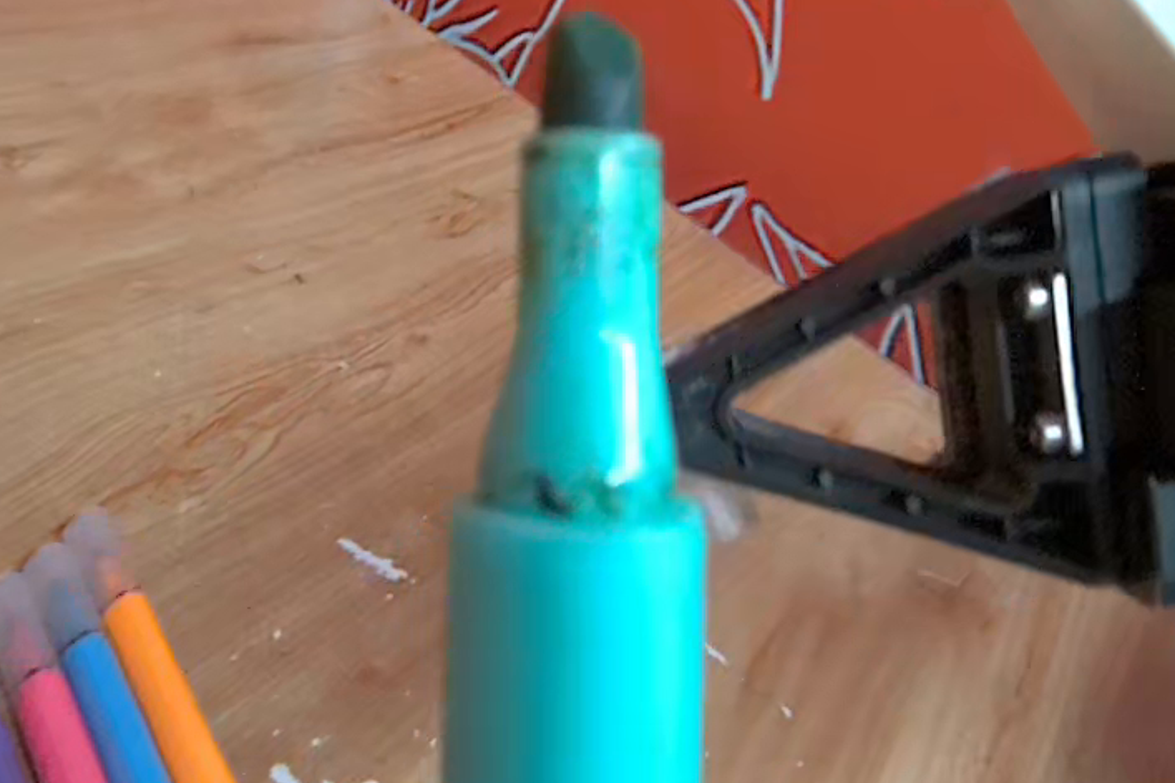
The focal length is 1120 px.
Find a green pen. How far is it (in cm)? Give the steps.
Pixel: (570, 753)
Edge pixels: (447, 688), (702, 694)
Span in pixels = √((702 − 447)² + (694 − 688)²) = 255 px
True span ≈ 1.4 cm
Distance from the camera = focal length × true span ÷ span in pixels = 1120 × 1.4 ÷ 255 = 6.1 cm
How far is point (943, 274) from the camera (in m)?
0.190
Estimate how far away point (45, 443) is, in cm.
40.1
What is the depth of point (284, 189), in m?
0.581
